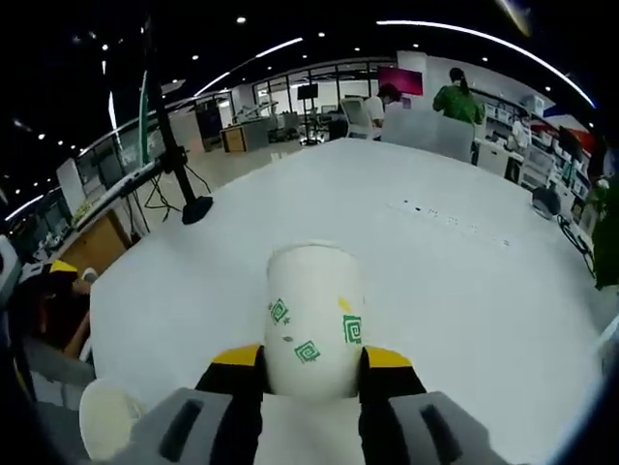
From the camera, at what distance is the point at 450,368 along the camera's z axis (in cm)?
13.9

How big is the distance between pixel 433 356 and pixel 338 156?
0.674m

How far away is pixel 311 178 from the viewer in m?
0.510

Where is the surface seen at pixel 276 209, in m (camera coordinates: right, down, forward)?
(-0.068, -0.080, 0.397)

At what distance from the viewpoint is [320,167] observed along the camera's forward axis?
0.585m

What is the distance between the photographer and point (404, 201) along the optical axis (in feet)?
1.264

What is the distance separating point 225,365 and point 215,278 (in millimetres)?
211

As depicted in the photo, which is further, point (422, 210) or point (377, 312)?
point (422, 210)

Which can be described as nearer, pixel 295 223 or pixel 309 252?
pixel 309 252

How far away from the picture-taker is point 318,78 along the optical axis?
13.349ft

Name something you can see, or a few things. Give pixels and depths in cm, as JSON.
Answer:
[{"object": "cup", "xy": [311, 325], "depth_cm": 9.0}, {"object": "table", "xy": [464, 281], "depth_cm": 21.5}]

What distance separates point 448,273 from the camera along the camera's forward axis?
0.754 feet

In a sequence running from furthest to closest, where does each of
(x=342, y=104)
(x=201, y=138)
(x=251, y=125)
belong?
(x=201, y=138) > (x=251, y=125) > (x=342, y=104)

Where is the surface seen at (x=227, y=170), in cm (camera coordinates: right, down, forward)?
(-156.6, -151.9, 345.0)

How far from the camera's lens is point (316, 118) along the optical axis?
4256mm

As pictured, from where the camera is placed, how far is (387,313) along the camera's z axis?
0.662 ft

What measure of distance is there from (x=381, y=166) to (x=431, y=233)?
1.168ft

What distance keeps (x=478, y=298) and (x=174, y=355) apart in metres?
0.377
